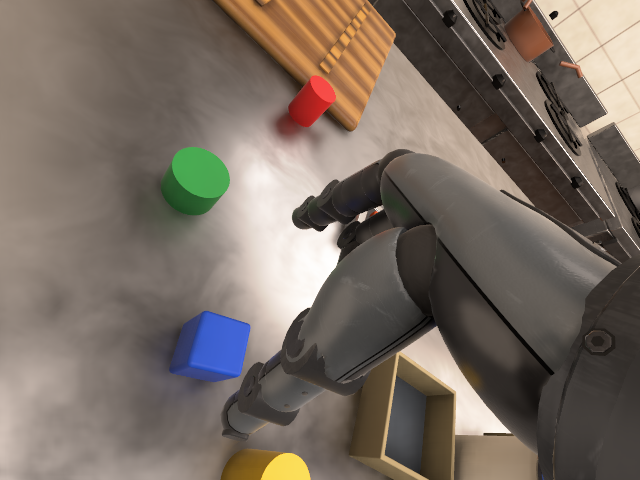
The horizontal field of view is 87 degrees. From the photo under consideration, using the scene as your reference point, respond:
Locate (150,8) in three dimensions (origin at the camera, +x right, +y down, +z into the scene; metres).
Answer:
(-0.164, -0.225, 0.329)

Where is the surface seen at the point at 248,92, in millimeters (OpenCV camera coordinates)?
(-78, -161, 369)

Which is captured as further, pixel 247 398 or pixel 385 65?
pixel 385 65

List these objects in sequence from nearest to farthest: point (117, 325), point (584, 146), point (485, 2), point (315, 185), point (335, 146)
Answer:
point (117, 325), point (315, 185), point (335, 146), point (485, 2), point (584, 146)

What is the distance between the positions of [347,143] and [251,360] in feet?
1.007

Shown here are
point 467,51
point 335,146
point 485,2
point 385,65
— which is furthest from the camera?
point 485,2

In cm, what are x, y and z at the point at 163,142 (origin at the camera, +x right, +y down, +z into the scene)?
(-13.0, -8.1, 28.1)

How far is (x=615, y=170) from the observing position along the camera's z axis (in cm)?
239.6

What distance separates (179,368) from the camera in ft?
0.665

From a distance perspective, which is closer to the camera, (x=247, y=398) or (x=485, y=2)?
(x=247, y=398)

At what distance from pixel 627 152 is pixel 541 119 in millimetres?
1365

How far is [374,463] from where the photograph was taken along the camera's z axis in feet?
0.875

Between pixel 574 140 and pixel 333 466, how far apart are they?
6.655ft

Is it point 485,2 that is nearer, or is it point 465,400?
point 465,400

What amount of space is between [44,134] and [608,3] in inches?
118.14

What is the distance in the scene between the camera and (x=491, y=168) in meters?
0.785

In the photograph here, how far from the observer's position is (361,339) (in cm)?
9.2

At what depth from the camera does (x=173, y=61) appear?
0.321 meters

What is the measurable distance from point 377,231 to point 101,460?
191mm

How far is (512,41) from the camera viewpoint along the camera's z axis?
1818mm

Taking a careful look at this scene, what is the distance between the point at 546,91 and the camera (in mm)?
1842

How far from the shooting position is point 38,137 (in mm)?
224

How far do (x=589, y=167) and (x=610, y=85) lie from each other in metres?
1.039
